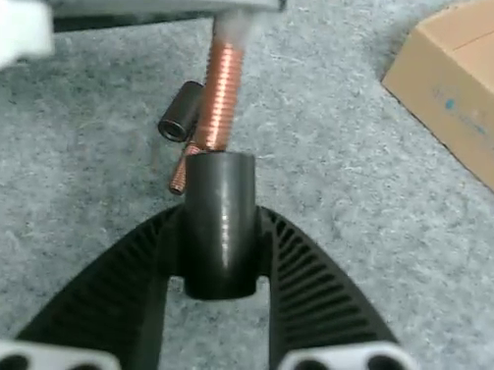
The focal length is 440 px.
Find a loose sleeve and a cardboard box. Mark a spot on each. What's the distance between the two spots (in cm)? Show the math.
Loose sleeve: at (181, 111), depth ≈ 24.0 cm
Cardboard box: at (472, 125), depth ≈ 25.3 cm
Offset across the image ≈ 16.5 cm
Depth offset = 25.3 - 24.0 = 1.3 cm
Straight-line distance = √(offset across the image² + depth offset²) = √(16.5² + 1.3²) = 16.6 cm
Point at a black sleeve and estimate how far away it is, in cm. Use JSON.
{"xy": [220, 224], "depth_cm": 10.9}
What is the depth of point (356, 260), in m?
0.219
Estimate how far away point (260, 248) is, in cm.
11.5
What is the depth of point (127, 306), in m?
0.086
